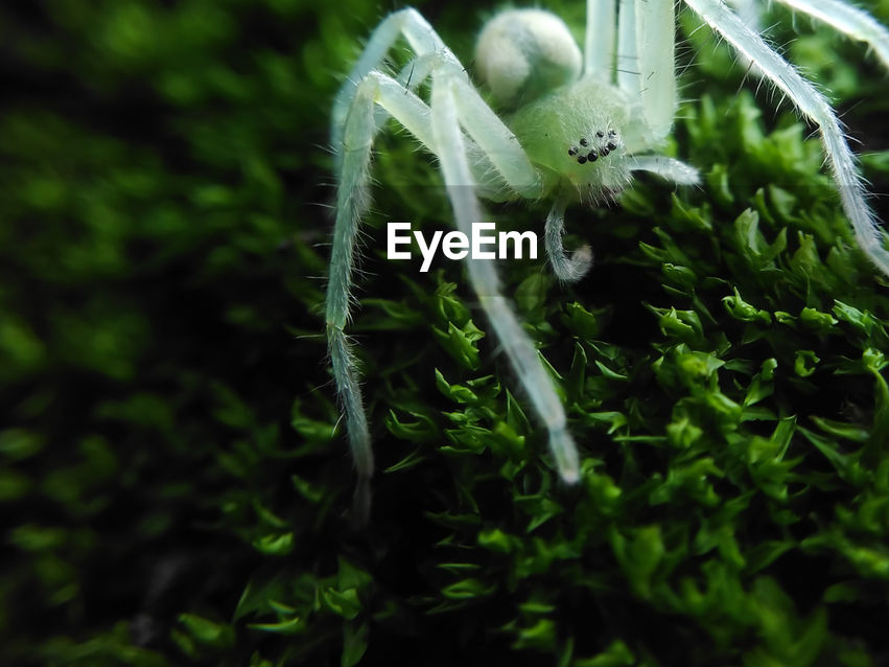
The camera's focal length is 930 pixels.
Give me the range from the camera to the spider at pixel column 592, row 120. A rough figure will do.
0.03 meters
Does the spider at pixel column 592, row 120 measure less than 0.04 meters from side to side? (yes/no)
Yes
